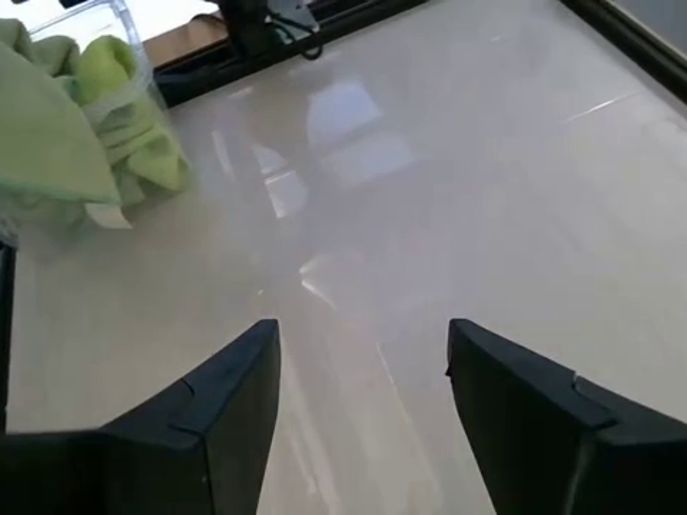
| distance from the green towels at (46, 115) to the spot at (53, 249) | 19.4 cm. |
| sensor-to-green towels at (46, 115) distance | 40.1 cm. |
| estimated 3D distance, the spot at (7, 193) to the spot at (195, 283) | 20.3 cm. |
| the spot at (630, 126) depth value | 47.0 cm. |
